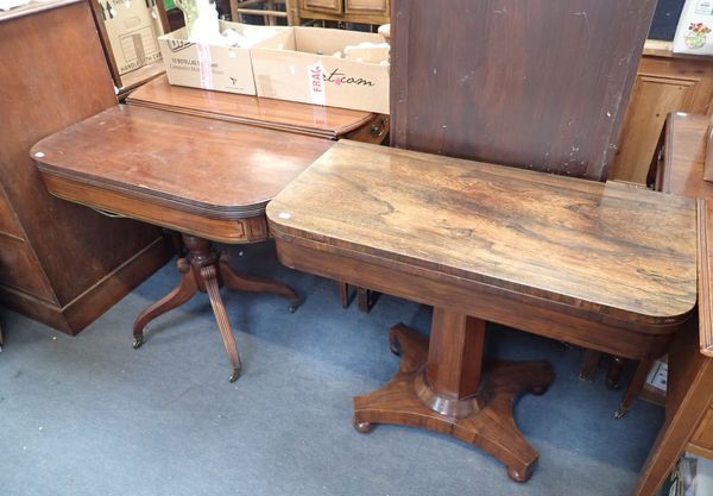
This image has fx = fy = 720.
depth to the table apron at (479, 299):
139.3 centimetres
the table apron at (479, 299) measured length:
76.9 centimetres
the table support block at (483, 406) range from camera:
179.6 centimetres
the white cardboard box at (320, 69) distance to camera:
190.7 centimetres
